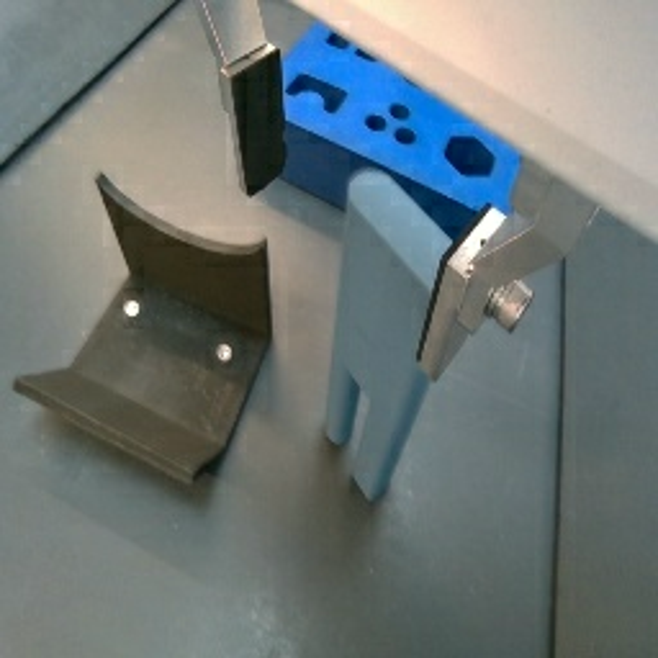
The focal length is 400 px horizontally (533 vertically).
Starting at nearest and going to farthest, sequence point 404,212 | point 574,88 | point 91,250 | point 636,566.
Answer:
point 574,88 → point 404,212 → point 636,566 → point 91,250

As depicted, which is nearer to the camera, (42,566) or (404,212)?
(404,212)

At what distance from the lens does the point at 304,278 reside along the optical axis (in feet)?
1.072

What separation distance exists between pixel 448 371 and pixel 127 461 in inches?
8.86

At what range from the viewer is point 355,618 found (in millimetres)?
222

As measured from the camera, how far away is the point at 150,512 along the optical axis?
0.788 feet

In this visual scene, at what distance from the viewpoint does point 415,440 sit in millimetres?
271

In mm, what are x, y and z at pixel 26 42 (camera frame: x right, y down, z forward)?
(-288, -211, 390)

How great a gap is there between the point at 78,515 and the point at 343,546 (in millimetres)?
159

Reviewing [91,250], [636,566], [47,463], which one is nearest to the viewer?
[636,566]

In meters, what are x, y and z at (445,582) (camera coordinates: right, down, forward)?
(0.073, 0.111, 0.233)

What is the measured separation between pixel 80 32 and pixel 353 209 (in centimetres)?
43.6

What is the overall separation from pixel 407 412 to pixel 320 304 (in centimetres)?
14.9

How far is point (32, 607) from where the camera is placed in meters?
0.215

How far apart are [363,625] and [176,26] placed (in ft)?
1.740

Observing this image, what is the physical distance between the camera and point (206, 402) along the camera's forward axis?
267 mm

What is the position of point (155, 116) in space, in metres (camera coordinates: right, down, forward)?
(-0.172, -0.164, 0.412)

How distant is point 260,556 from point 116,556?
0.271 ft

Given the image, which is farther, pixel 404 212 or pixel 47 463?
pixel 47 463

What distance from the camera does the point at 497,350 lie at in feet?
1.006

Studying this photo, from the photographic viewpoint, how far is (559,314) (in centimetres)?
32.5

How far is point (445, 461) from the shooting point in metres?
0.265
